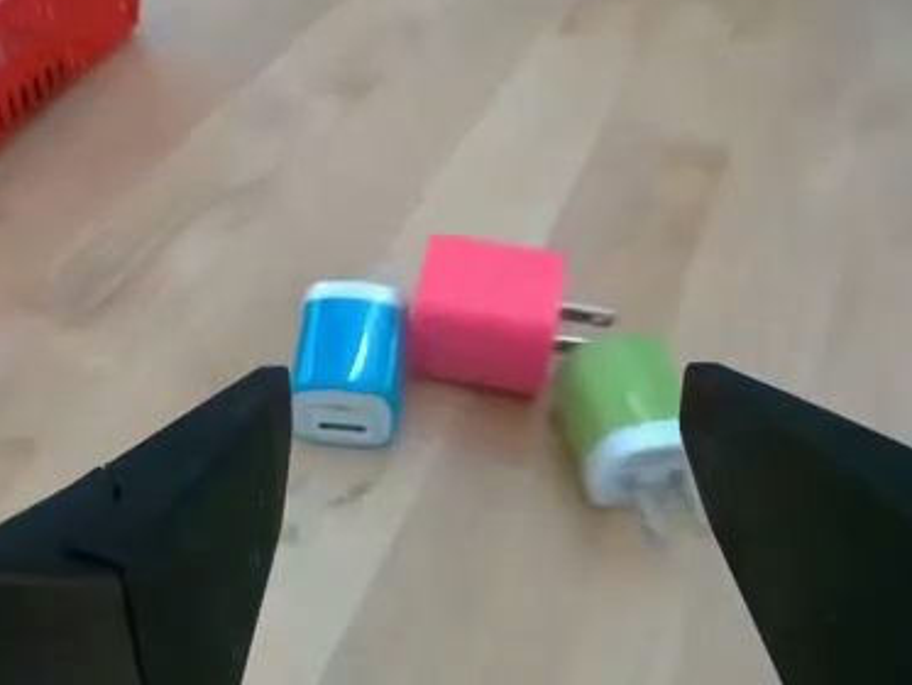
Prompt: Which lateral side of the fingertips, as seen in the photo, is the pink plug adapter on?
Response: right

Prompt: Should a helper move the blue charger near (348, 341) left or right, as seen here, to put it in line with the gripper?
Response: right

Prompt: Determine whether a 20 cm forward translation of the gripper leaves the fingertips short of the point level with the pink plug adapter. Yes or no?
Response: no

